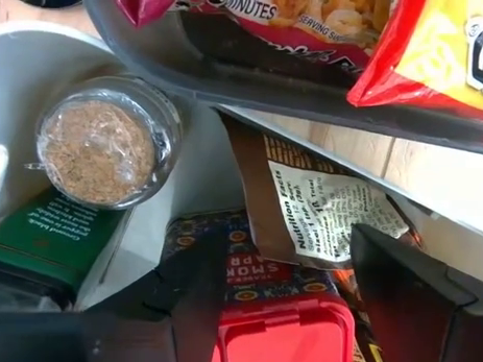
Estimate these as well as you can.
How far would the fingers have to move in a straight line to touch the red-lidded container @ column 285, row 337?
approx. 28mm
